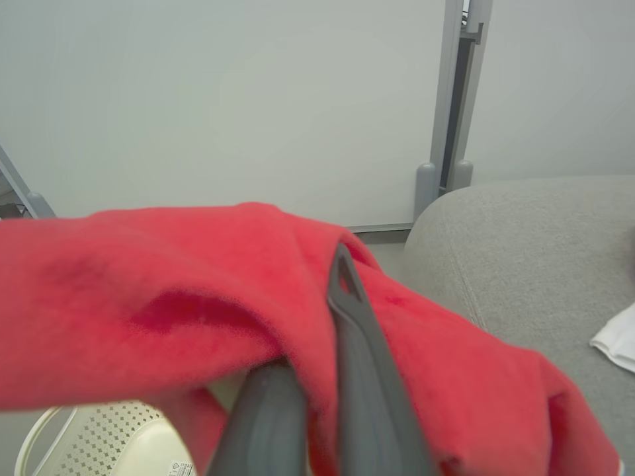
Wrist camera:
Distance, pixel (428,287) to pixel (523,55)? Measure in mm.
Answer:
510
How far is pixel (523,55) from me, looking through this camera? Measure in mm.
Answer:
561
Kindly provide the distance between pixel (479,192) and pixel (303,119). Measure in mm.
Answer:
394
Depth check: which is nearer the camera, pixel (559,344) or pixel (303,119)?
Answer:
pixel (559,344)
